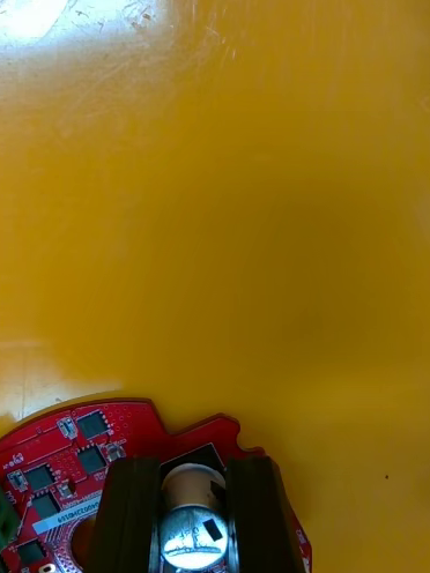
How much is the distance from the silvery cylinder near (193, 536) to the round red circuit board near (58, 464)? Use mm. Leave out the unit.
38
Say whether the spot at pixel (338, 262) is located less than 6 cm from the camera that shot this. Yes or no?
No
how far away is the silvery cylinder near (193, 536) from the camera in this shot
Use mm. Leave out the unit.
95
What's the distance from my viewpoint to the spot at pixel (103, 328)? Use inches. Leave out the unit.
4
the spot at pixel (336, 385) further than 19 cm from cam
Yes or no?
No
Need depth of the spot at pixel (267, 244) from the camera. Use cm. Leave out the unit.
10
